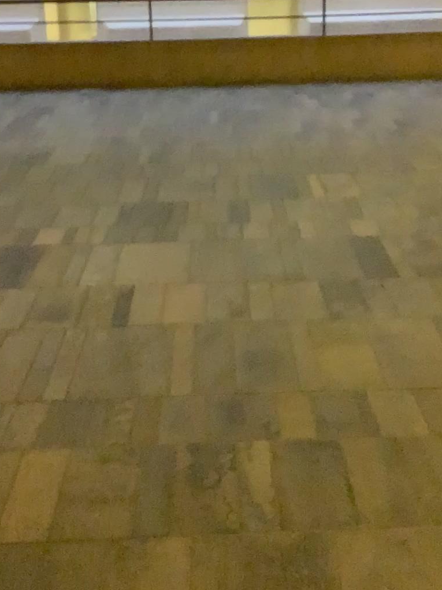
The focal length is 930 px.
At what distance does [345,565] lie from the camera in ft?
7.84

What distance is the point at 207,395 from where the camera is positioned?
10.6 ft

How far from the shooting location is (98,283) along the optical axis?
13.7 feet

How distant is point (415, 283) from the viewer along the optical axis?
13.4 ft

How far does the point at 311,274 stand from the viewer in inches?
166

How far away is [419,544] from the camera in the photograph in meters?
2.46

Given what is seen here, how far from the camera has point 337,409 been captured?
3.11 m

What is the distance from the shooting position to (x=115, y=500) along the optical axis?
2.67 m

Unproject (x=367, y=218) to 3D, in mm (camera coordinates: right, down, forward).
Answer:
(767, -398, 4825)

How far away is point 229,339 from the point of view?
364cm
